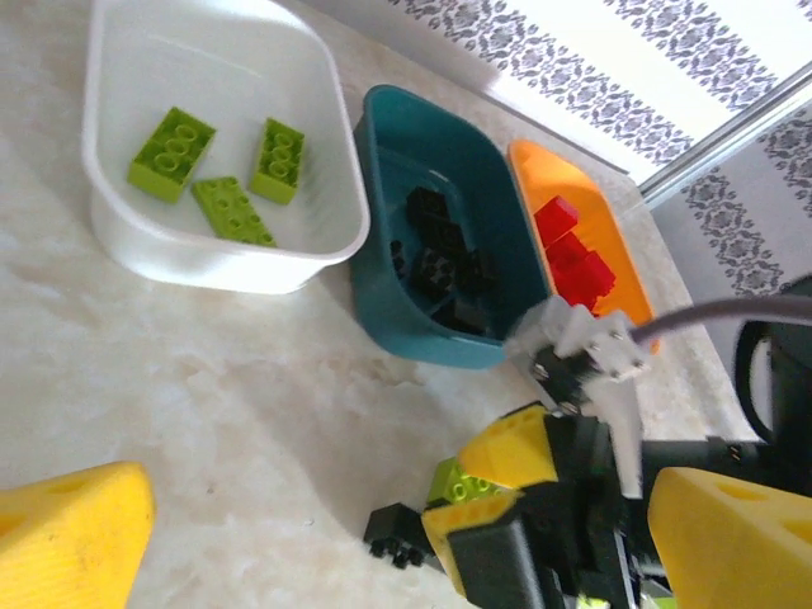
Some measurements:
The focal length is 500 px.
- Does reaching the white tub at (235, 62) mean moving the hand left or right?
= left
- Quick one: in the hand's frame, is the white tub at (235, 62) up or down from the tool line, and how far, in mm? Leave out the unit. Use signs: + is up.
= 75
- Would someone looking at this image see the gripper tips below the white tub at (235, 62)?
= yes
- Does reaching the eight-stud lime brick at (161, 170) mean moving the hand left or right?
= left
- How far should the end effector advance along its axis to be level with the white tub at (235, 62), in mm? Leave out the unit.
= 384
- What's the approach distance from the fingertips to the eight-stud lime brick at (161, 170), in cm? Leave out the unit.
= 24.3
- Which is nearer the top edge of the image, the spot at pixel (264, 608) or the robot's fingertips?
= the robot's fingertips
